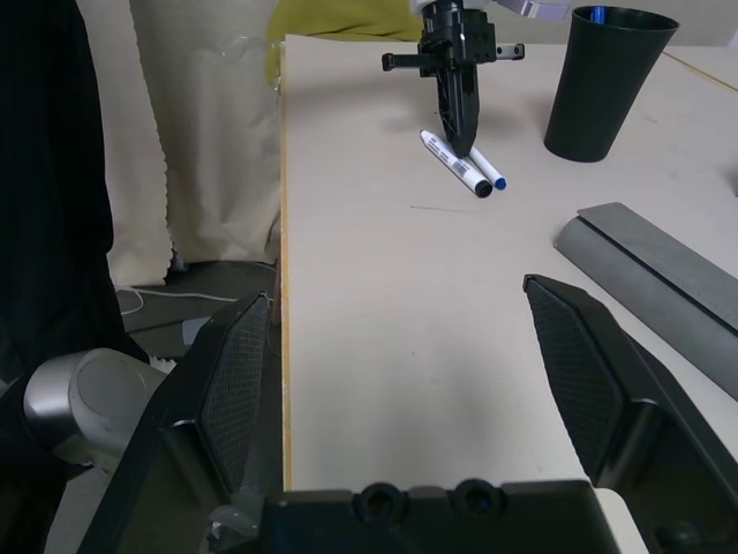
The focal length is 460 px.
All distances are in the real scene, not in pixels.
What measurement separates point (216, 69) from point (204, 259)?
540mm

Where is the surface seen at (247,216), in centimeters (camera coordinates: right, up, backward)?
(-32.1, 17.0, -126.0)

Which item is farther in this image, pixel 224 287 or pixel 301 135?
pixel 224 287

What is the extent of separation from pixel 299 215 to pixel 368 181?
7.0 cm

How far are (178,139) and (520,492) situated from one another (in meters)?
1.189

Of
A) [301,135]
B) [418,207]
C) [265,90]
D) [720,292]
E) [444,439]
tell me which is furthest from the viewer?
[265,90]

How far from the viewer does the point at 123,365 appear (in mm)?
412

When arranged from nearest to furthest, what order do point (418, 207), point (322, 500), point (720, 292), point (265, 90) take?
point (322, 500)
point (720, 292)
point (418, 207)
point (265, 90)

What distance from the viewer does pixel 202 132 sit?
3.582ft

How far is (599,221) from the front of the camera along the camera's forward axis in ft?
0.965

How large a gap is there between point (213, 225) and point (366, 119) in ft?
2.986

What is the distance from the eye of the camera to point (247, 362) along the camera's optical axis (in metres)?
0.110

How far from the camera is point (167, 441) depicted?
0.078 metres

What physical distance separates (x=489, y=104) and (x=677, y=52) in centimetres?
40.3

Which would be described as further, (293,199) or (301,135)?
(301,135)

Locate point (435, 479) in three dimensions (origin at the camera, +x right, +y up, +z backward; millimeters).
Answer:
(31, -87, -195)

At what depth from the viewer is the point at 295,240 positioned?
31.0cm

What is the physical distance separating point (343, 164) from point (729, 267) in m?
0.294

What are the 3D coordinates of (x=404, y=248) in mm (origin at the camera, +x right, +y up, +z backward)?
(28, 20, -308)

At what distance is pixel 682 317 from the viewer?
9.85 inches

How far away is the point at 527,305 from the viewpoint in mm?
274

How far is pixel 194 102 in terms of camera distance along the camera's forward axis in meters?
1.046

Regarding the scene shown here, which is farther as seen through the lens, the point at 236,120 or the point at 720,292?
the point at 236,120
